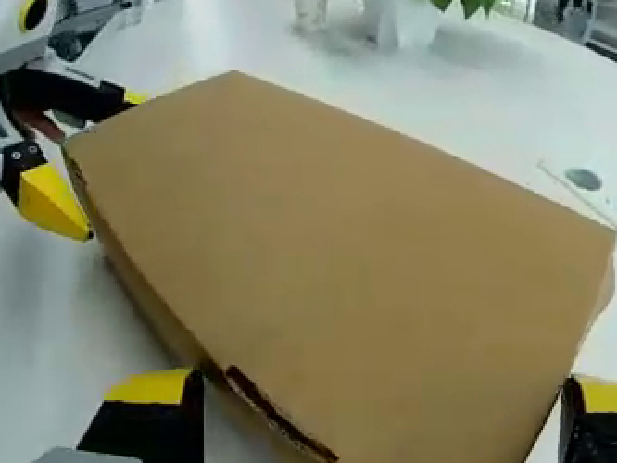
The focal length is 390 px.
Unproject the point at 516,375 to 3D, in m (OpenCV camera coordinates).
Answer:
(0.056, 0.042, 0.095)

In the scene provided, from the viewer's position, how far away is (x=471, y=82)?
505 millimetres

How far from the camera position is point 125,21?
41.25 inches

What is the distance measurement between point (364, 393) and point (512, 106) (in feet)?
1.57

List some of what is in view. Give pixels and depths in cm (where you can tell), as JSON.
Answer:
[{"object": "white pot", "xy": [401, 15], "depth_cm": 58.2}, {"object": "small glass", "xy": [310, 10]}, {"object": "small round disc", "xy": [582, 178], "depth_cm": 32.1}]

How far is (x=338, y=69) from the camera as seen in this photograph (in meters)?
0.55

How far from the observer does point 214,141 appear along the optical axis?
8.00 inches

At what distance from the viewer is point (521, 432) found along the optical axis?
0.08 metres

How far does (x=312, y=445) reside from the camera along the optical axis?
88mm

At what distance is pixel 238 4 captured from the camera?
1053 millimetres

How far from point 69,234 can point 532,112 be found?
0.51m

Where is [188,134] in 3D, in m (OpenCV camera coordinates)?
(-0.070, -0.053, 0.212)

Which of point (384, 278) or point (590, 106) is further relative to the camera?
point (590, 106)

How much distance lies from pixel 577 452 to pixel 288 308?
9.1 centimetres

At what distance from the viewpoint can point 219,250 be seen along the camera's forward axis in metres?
0.14

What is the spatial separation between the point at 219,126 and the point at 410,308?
0.503ft

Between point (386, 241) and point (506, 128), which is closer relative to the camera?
point (386, 241)

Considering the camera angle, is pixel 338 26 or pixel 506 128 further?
pixel 338 26
